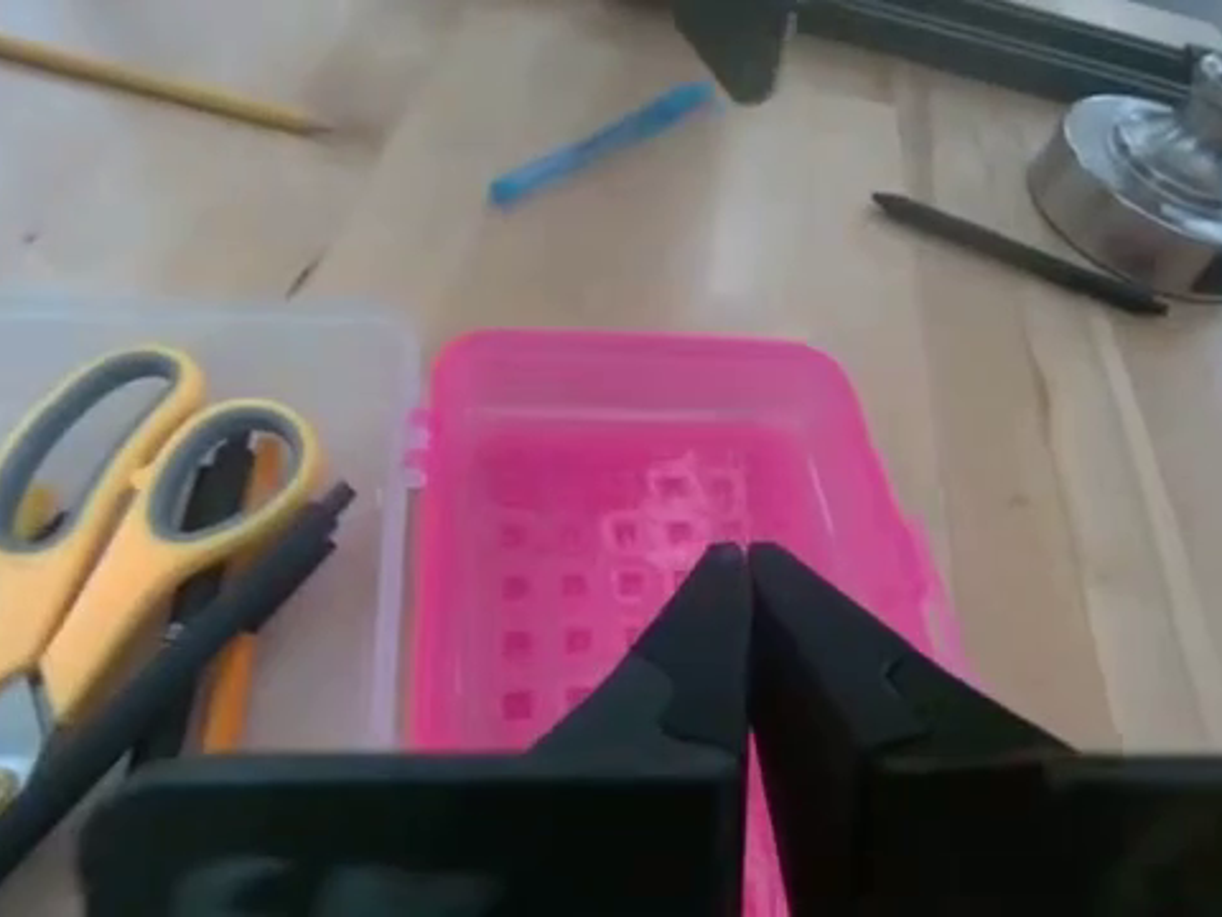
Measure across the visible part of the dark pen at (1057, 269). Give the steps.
Real size: about 14.5 cm
Endpoints: (874, 200), (1165, 311)
Apparent size = sqrt((1165 - 874)^2 + (311 - 200)^2) = 311 px
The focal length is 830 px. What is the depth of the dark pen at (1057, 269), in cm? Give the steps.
Depth = focal length * real size / apparent size = 830 * 14.5 / 311 = 38.7 cm
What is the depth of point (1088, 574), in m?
0.28
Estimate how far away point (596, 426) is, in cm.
27.3
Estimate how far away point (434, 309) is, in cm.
29.6
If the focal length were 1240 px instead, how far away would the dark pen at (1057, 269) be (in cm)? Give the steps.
Depth = focal length * real size / apparent size = 1240 * 14.5 / 311 = 57.8 cm
